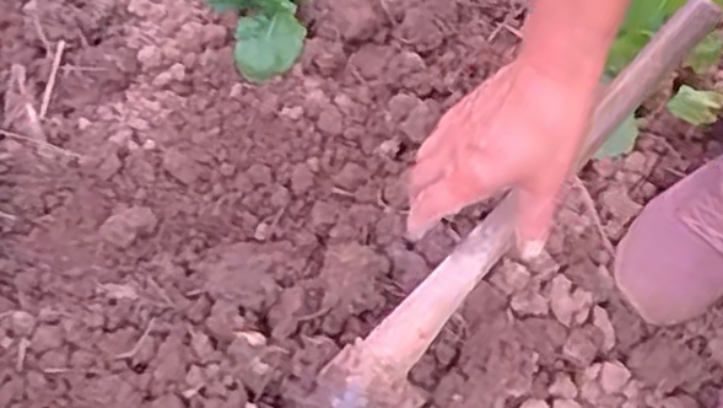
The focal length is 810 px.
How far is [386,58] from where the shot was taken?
0.848m

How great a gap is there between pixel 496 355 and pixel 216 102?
0.381m

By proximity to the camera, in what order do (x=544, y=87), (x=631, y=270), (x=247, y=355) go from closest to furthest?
(x=544, y=87), (x=247, y=355), (x=631, y=270)

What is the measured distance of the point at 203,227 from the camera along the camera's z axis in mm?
759

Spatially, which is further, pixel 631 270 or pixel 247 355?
pixel 631 270

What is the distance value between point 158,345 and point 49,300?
0.112m

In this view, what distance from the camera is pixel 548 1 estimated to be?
0.422 meters

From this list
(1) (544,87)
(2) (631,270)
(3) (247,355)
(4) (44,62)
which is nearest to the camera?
(1) (544,87)

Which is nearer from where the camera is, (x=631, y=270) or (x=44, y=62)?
(x=631, y=270)

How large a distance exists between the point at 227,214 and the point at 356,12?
25.9cm

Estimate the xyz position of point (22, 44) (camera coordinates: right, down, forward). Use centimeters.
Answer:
(-34.8, -16.3, 80.3)

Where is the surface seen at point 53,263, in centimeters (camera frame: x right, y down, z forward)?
(-26.9, 5.1, 69.8)

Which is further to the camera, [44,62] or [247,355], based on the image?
[44,62]

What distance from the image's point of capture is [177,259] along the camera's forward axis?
73.9cm

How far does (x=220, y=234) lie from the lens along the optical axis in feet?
2.518

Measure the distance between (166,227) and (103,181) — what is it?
0.073 metres

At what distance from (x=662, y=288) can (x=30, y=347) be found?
1.712 feet

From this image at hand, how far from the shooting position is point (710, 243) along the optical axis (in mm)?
688

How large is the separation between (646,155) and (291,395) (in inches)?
15.47

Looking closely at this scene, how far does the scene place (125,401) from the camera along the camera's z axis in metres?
0.593

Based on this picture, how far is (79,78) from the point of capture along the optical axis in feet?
2.620

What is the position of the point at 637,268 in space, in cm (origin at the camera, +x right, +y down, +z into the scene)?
(23.8, 5.4, 72.0)

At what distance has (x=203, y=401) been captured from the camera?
0.607 meters
